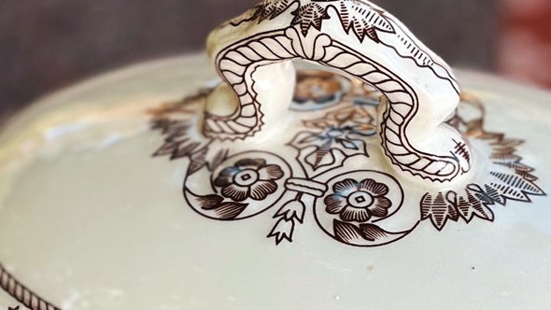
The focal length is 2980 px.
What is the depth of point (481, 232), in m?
0.508
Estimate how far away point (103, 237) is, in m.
0.512
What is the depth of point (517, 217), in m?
0.512
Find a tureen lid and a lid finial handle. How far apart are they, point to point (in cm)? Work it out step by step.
Tureen lid: at (344, 271), depth ≈ 50.1 cm
Lid finial handle: at (336, 49), depth ≈ 50.0 cm
Difference in the image plane ≈ 3.7 cm
Depth difference = 50.1 − 50.0 = 0.1 cm
Total distance = √(difference in the image plane² + depth difference²) = √(3.7² + 0.1²) = 3.7 cm
